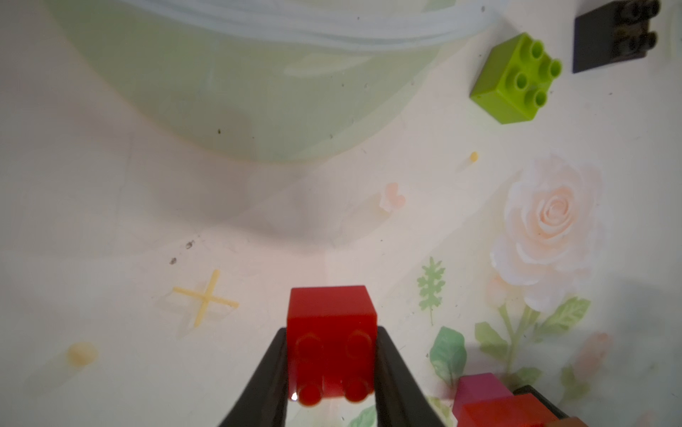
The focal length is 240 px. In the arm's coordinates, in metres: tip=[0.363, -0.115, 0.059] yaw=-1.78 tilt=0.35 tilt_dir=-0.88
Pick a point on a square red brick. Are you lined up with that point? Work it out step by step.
Square red brick: pixel (331, 321)
Spot straight below the gripper: (334, 342)
Offset right in the image ≈ -0.004 m
Offset up in the image ≈ 0.020 m
Image right, in the arm's axes = (cos(yaw), sin(yaw)) = (cos(-1.78), sin(-1.78)) = (-0.208, -0.978)
Image up, in the arm's axes = (-sin(yaw), cos(yaw)) = (0.978, -0.208)
Move = offset right × image right + offset up × image up = -0.004 × (-0.208, -0.978) + 0.020 × (0.978, -0.208) = (0.020, 0.000) m
Target = tip + move = (0.363, -0.115) + (0.020, 0.000) = (0.383, -0.115) m
Length of the move = √(0.020² + 0.000²) = 0.02000 m
Lined up (within 0.02 m)? 0.02000 ≥ 0.02, so no
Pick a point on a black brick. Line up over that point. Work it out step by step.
Black brick: pixel (613, 37)
Spot straight below the gripper: (334, 342)
Offset right in the image ≈ 0.181 m
Offset up in the image ≈ 0.131 m
Image right, in the arm's axes = (cos(yaw), sin(yaw)) = (cos(-1.78), sin(-1.78)) = (-0.208, -0.978)
Image up, in the arm's axes = (-sin(yaw), cos(yaw)) = (0.978, -0.208)
Move = offset right × image right + offset up × image up = 0.181 × (-0.208, -0.978) + 0.131 × (0.978, -0.208) = (0.090, -0.204) m
Target = tip + move = (0.363, -0.115) + (0.090, -0.204) = (0.453, -0.319) m
Length of the move = √(0.090² + (-0.204)²) = 0.223 m
Lined up before moving (within 0.02 m)? 0.223 ≥ 0.02, so no
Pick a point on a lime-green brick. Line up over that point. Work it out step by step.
Lime-green brick: pixel (516, 83)
Spot straight below the gripper: (334, 342)
Offset right in the image ≈ 0.115 m
Offset up in the image ≈ 0.104 m
Image right, in the arm's axes = (cos(yaw), sin(yaw)) = (cos(-1.78), sin(-1.78)) = (-0.208, -0.978)
Image up, in the arm's axes = (-sin(yaw), cos(yaw)) = (0.978, -0.208)
Move = offset right × image right + offset up × image up = 0.115 × (-0.208, -0.978) + 0.104 × (0.978, -0.208) = (0.078, -0.134) m
Target = tip + move = (0.363, -0.115) + (0.078, -0.134) = (0.441, -0.249) m
Length of the move = √(0.078² + (-0.134)²) = 0.155 m
Lined up before moving (within 0.02 m)? 0.155 ≥ 0.02, so no
